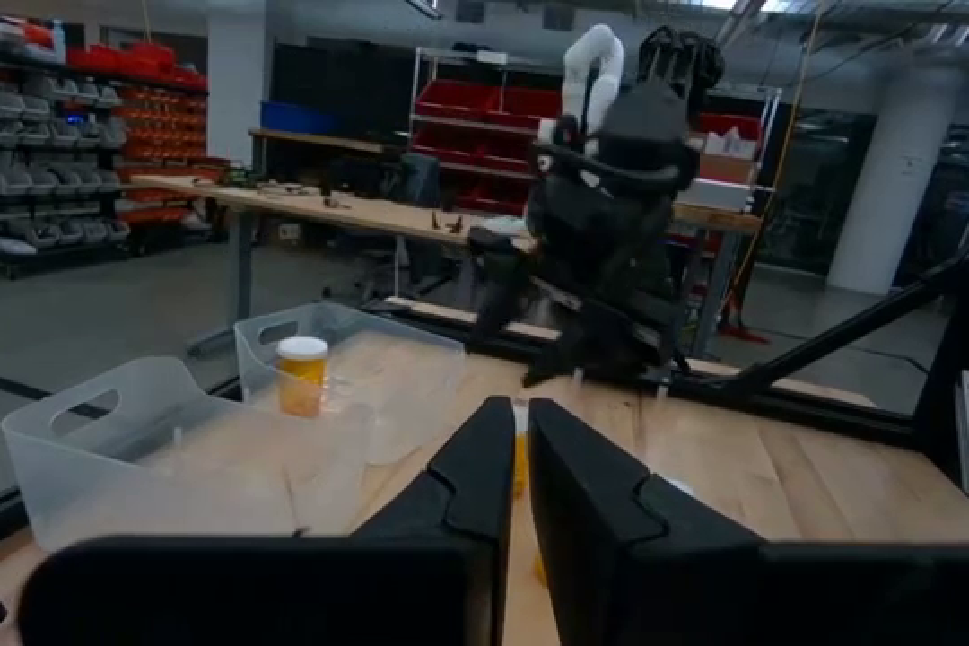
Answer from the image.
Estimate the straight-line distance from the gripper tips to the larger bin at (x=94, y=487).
approx 0.329 m

